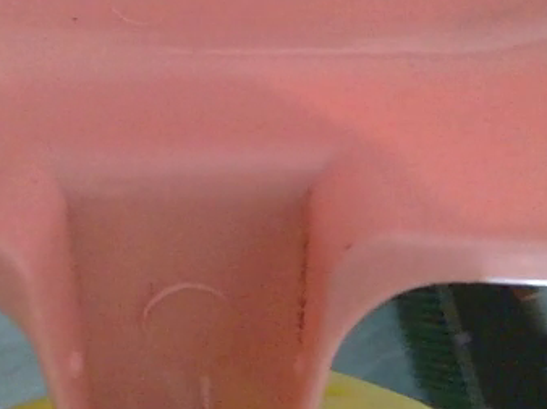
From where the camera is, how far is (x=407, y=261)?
0.170 feet

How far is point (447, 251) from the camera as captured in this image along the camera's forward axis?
0.051 m

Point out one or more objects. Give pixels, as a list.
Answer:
- pink dustpan [190, 16]

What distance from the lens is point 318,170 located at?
5.8cm

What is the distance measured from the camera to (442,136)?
62 millimetres

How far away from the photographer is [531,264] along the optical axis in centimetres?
5.3

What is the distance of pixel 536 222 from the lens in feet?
0.178

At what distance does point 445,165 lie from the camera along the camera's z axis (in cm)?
5.9
